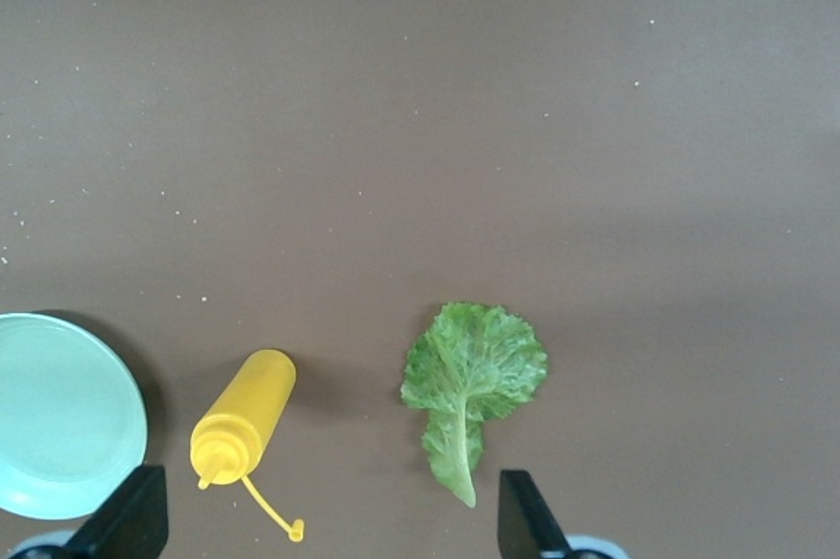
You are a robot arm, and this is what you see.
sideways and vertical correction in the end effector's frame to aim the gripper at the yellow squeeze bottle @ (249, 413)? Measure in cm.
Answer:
You'd move 7.0 cm to the left and 5.5 cm down.
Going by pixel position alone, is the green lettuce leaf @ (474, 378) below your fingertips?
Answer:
No.
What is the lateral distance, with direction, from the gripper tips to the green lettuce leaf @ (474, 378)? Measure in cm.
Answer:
It's 9.7 cm to the right.
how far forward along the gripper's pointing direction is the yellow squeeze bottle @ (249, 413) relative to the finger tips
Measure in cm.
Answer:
20.5 cm from the fingertips.
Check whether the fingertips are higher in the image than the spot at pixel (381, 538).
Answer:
Yes.
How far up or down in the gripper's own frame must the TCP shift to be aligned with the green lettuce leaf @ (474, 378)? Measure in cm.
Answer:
For the arm to point straight at the green lettuce leaf @ (474, 378), its up/down shift in the tool frame is 6.1 cm down.
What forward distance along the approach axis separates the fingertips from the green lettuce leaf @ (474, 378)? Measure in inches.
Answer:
Around 12.0 in forward.
